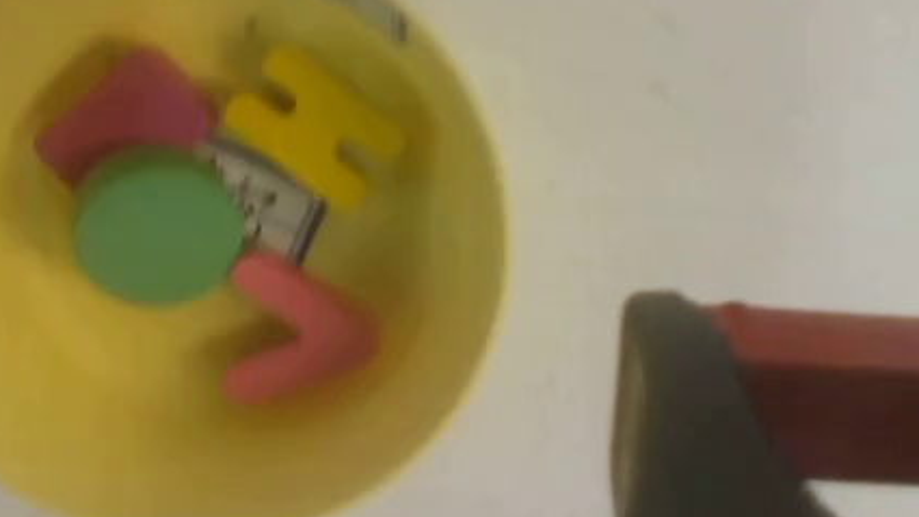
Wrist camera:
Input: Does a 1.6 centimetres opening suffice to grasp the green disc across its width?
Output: No.
